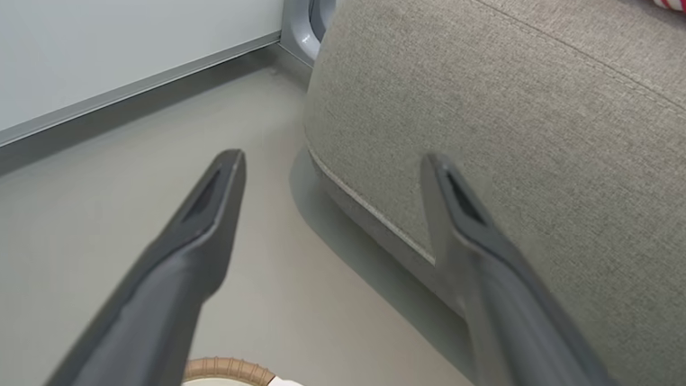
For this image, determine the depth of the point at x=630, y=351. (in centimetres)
31.2cm.
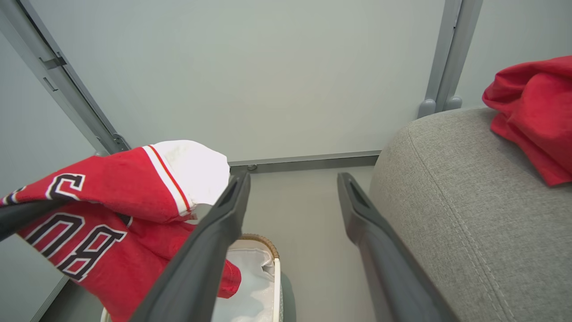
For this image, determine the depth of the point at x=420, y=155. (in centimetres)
28.8cm.
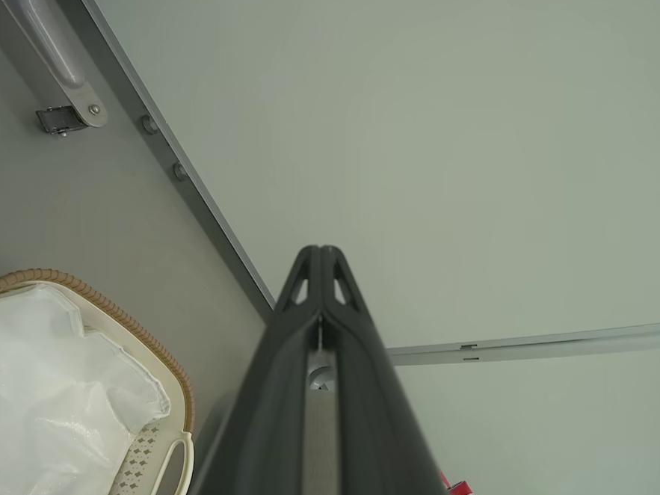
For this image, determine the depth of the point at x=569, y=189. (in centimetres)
57.0cm.
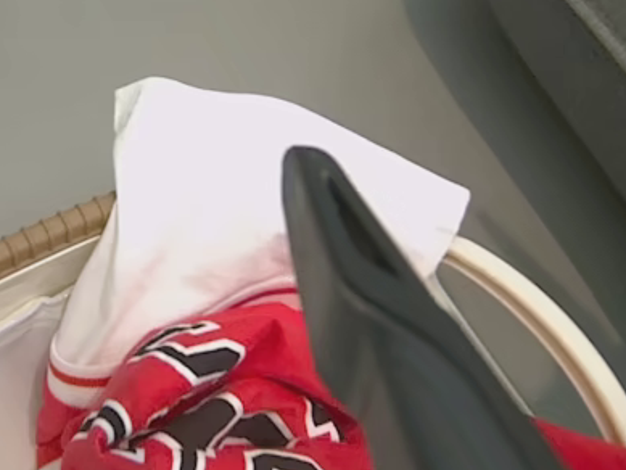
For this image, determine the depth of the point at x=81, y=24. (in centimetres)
44.0cm.
